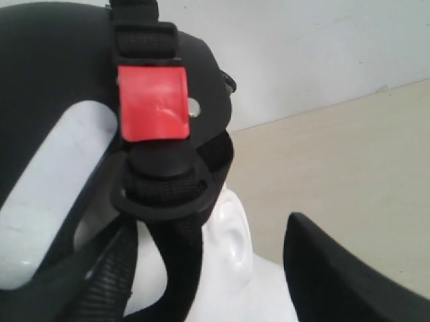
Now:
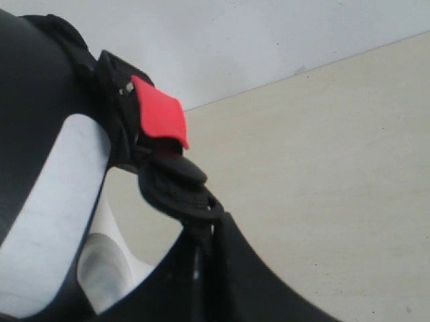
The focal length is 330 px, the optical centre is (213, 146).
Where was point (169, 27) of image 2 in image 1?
[300, 44]
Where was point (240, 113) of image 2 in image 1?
[361, 128]
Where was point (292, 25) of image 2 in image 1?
[429, 44]
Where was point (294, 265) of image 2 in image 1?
[425, 279]
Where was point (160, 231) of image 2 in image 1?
[274, 230]
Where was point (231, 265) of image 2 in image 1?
on the gripper
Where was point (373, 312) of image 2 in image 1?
out of view
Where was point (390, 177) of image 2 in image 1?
out of view
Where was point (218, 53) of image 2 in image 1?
[344, 69]
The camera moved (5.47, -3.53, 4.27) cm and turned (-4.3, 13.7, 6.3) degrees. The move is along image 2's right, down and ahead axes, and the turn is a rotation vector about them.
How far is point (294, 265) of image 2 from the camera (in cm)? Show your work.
Match in image 1: (425, 279)
Lens distortion: small
With the camera's turn undone = (425, 279) rotated by (4.3, -13.7, -6.3) degrees = (333, 221)
Disparity in y = 221 - 265 = -44 px
Pixels from centre = 221 - 146 = 75 px
Depth = (focal length * move down - pixels from centre * move ahead) / disparity = (330 * (-3.53) - 75 * 4.27) / (-44) = (-1164.9 - 320.25) / (-44) = -1485.15 / (-44) = 33.8 cm
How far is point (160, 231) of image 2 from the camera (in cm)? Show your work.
Match in image 1: (274, 230)
Lens distortion: small
With the camera's turn undone = (274, 230) rotated by (4.3, -13.7, -6.3) degrees = (201, 200)
Disparity in x = 201 - 160 = 41 px
Pixels from centre = 201 - 213 = -12 px
Depth = (focal length * move right - pixels from centre * move ahead) / disparity = (330 * 5.47 - (-12) * 4.27) / 41 = (1805.1 - (-51.24)) / 41 = 1856.34 / 41 = 45.3 cm
